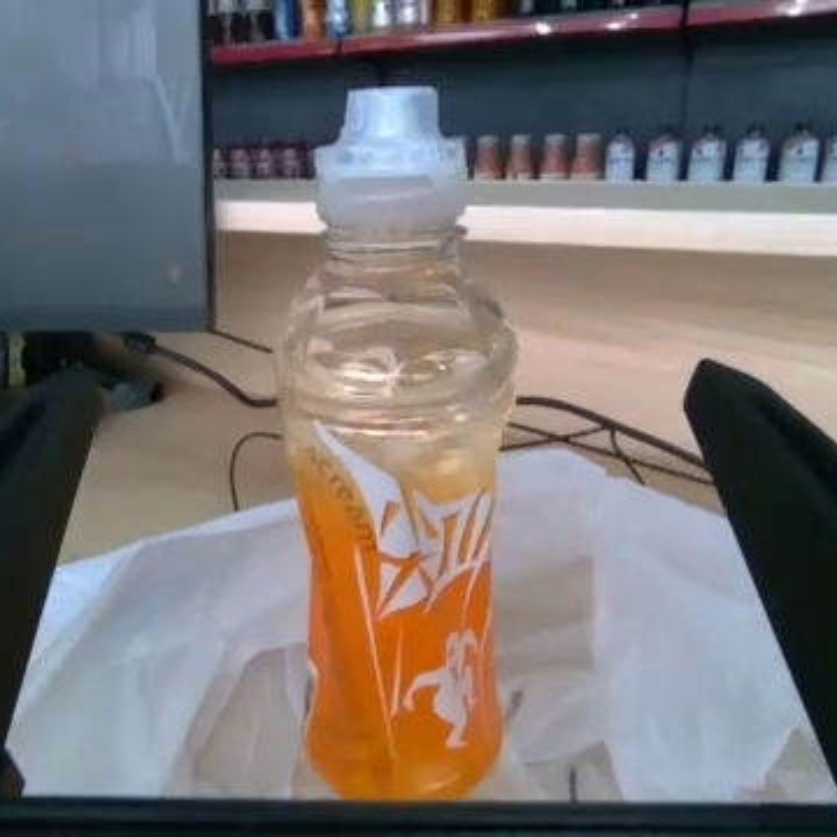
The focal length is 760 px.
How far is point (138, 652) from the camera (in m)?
0.262
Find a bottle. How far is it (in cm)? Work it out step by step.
Position in the image: (394, 356)
Opposite edges: (287, 444), (498, 444)
Apparent span = 498 - 287 = 211 px
True span ≈ 5.7 cm
Depth = focal length · true span / apparent span = 760 · 5.7 / 211 = 20.5 cm
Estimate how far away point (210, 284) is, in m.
0.464
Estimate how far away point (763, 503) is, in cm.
10.1
